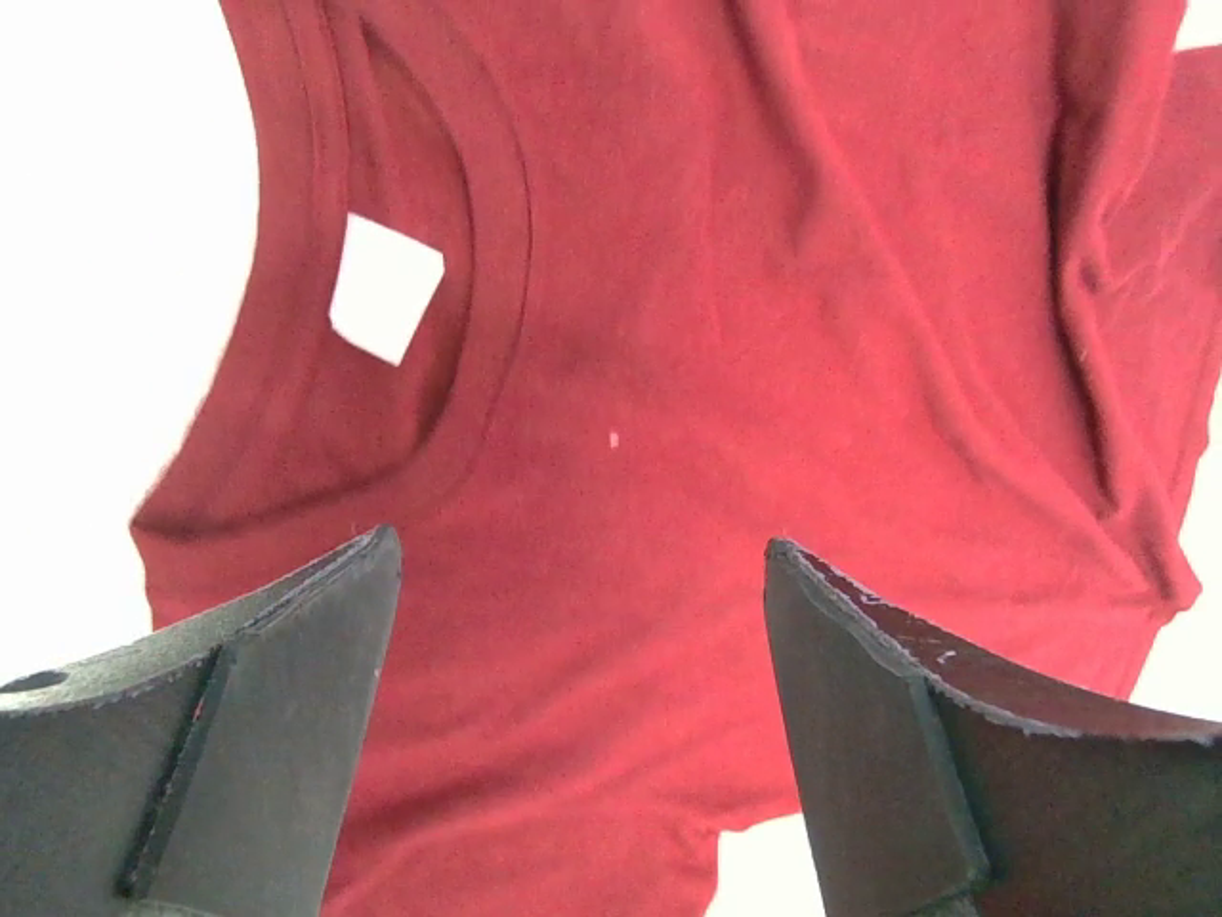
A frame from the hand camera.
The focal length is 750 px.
Operator: Width of the white neck label at column 392, row 272 please.
Robot: Around 1.1 in across.
Operator: distance camera the t-shirt at column 846, row 277
Robot: I'd say 12.1 in.
Operator: Measure the straight-line distance from the t-shirt at column 846, row 277 to the white neck label at column 392, row 272.
Robot: 7.3 in
Operator: Quick one: depth of the white neck label at column 392, row 272?
Robot: I'd estimate 8.9 in.
